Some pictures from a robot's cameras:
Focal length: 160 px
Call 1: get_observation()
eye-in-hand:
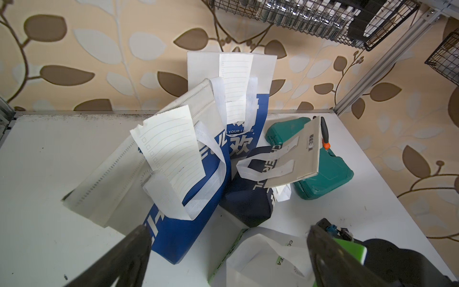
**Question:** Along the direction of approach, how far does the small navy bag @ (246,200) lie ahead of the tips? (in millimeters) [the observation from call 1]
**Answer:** approx. 174 millimetres

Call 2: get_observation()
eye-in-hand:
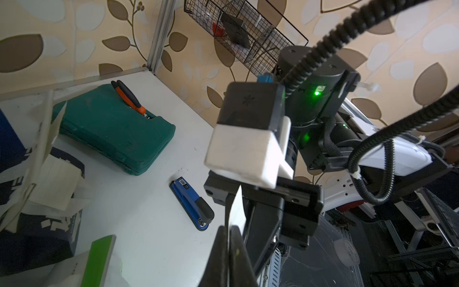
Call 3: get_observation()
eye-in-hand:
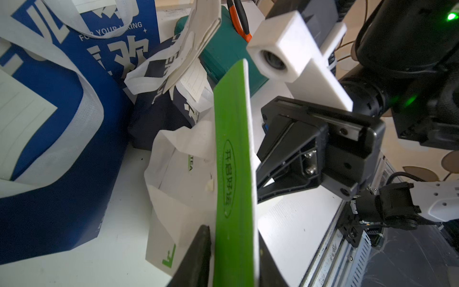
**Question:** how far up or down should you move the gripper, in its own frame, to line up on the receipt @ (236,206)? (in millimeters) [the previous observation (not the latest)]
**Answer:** 13 millimetres up

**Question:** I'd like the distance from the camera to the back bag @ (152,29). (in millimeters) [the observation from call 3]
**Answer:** approx. 282 millimetres

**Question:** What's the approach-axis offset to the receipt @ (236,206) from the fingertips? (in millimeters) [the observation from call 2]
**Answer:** approx. 7 millimetres

